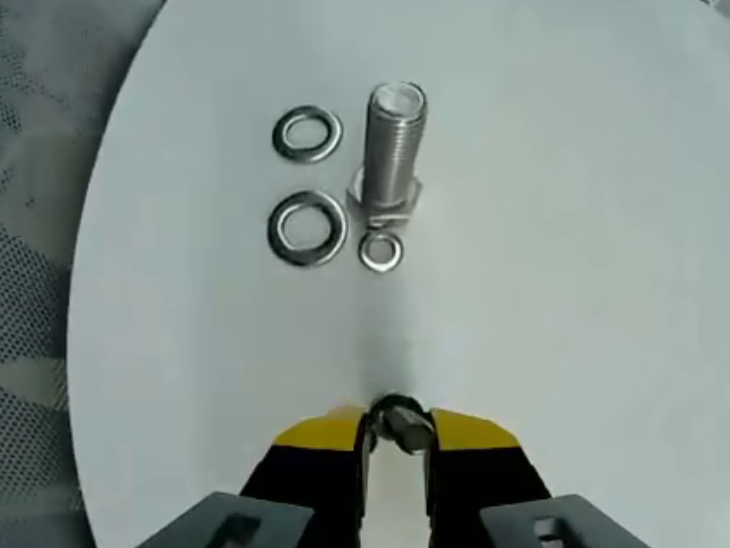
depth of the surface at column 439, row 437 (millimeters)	88
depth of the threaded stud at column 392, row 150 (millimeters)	115
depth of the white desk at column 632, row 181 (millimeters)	175
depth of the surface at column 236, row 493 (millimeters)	129
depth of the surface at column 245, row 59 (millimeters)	195
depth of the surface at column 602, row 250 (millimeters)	162
